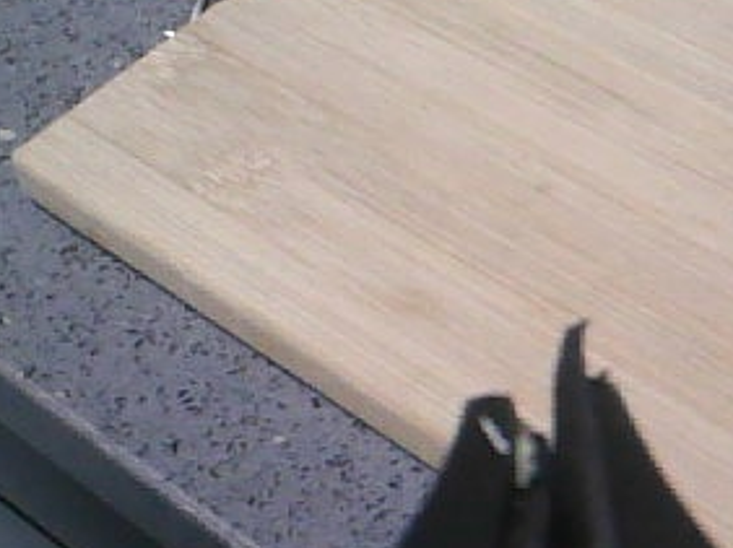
- Please compare the point at [591, 393] and the point at [126, 328] and say which is nearer to the camera.
- the point at [591, 393]
- camera to the point at [690, 74] distance pls
[inches]
- roughly 14.6 inches
- Please estimate how far the point at [282, 235] lies from the point at [331, 201]. [inches]
- roughly 0.7 inches
- How far are the point at [690, 74] and the point at [591, 393] from each other, in inches?
- roughly 11.0 inches
- the depth at the point at [282, 235], in inches?
- roughly 13.5 inches
- Distance of the point at [19, 274] relative to the point at [126, 328], in inches?
- roughly 1.4 inches
- distance camera the point at [284, 245]
[inches]
- roughly 13.5 inches
